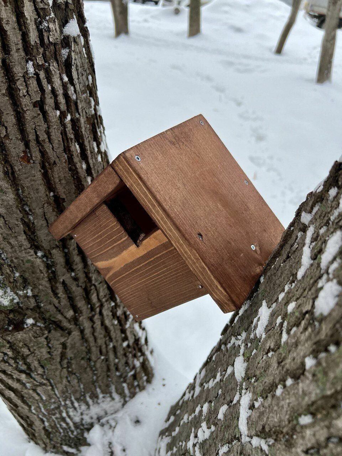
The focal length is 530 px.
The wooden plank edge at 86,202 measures 2.3 centimetres across.
